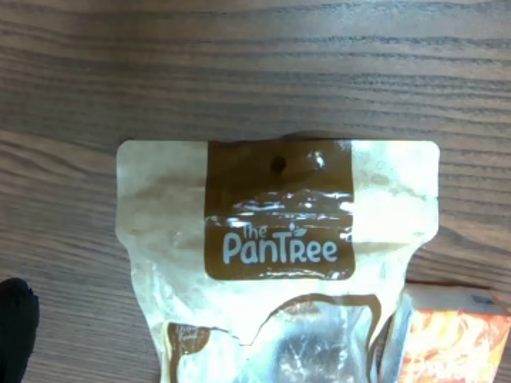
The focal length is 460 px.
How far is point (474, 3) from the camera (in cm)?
20.4
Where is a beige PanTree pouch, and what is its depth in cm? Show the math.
Pixel: (274, 228)
Edge pixels: (131, 268), (406, 268)
Apparent span = 406 - 131 = 275 px
Real span ~ 13.4 cm
Distance = focal length * real span / apparent span = 460 * 13.4 / 275 = 22.4 cm
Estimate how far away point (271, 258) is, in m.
0.211
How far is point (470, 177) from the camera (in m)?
0.229
